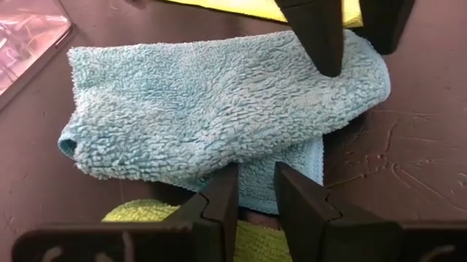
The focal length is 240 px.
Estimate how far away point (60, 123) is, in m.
0.156
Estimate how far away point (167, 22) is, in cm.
20.6
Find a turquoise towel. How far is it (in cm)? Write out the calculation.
Pixel: (218, 109)
Opposite edges: (68, 122), (348, 122)
Size in pixels = 348 − 68 = 280 px
Physical size ≈ 13.2 cm
Depth = focal length × physical size ÷ size in pixels = 240 × 13.2 ÷ 280 = 11.3 cm
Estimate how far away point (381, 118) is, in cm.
12.7
